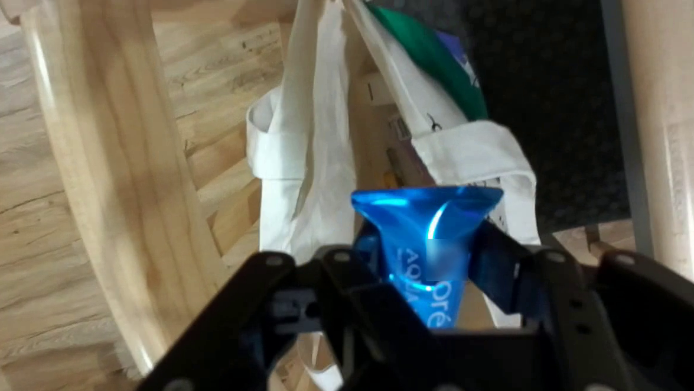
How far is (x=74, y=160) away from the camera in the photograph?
177mm

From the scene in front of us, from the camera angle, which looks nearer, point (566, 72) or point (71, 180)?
point (71, 180)

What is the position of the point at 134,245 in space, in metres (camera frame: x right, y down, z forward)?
(-0.094, 0.022, 0.192)

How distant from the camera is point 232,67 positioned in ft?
3.393

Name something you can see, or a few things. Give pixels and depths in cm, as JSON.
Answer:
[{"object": "bag", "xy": [332, 158], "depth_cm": 28.8}, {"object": "shiny blue tube", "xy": [422, 229], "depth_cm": 14.3}]

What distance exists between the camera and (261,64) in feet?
3.376

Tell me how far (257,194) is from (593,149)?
461 mm

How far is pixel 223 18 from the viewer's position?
32.1 cm

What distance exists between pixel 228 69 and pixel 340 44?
86.0 centimetres

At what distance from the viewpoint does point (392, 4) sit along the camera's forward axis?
553 mm

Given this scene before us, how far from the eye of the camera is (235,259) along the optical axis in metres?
0.289

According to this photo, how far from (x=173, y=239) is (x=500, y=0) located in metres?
0.471

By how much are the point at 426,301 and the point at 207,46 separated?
1.022 m

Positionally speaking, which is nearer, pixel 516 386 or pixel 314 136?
pixel 516 386

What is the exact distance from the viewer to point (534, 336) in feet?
0.300

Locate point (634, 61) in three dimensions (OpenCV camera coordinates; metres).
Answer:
(0.178, -0.083, 0.270)

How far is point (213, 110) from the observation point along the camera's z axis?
1071mm
